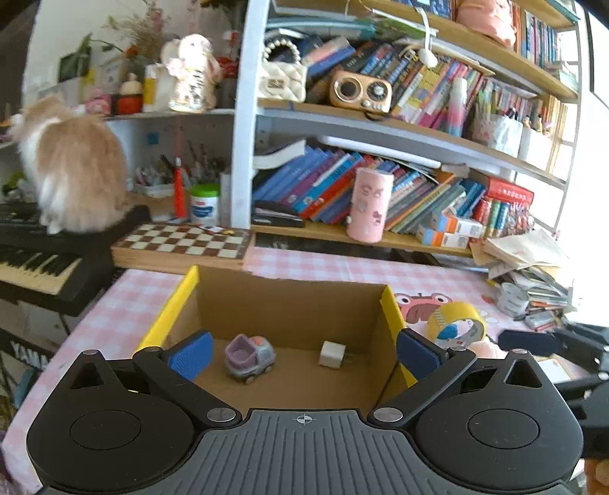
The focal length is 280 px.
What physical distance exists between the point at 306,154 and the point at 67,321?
25.21 inches

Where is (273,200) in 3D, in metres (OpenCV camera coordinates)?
(-0.080, -0.154, 0.695)

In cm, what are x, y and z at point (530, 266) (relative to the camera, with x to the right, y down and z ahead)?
(53.4, 0.9, 52.2)

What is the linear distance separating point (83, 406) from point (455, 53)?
82.8 cm

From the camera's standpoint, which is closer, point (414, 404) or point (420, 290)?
point (414, 404)

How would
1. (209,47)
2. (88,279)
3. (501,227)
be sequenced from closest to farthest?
1. (88,279)
2. (209,47)
3. (501,227)

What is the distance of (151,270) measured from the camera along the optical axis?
499 mm

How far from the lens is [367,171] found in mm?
596

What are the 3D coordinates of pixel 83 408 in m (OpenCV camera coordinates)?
(-0.057, 0.038, 0.049)

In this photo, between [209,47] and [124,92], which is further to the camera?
[124,92]

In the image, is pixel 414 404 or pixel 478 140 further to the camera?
pixel 478 140

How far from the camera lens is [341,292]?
33.2cm

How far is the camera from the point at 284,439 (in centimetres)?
5.2

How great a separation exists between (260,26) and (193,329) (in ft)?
1.888

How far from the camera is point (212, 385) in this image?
0.304 meters

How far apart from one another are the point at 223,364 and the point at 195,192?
501 millimetres

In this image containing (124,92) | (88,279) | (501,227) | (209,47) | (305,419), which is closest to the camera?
(305,419)

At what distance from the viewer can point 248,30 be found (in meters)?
0.428

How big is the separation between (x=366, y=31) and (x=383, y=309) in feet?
1.874

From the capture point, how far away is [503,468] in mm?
35

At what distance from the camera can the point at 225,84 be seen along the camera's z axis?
0.556 m

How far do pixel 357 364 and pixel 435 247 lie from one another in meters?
0.467

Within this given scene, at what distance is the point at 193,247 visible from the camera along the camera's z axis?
516mm
